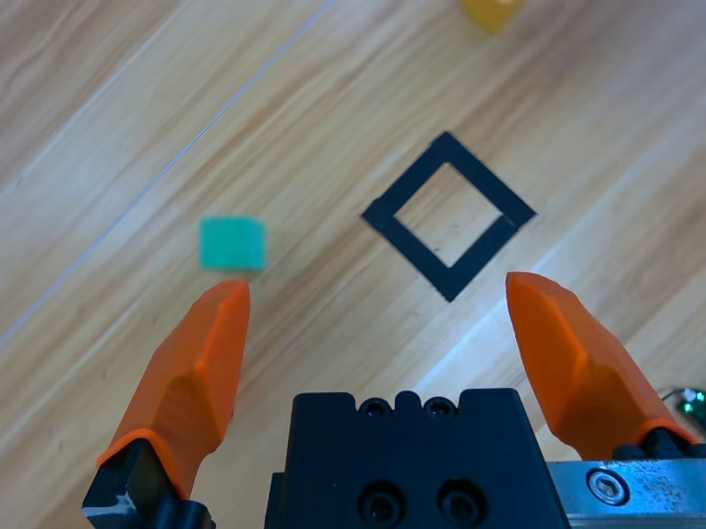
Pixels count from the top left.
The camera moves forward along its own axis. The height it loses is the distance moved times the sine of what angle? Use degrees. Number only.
83
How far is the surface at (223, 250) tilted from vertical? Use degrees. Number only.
89
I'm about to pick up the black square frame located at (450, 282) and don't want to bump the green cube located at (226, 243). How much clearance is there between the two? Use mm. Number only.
81
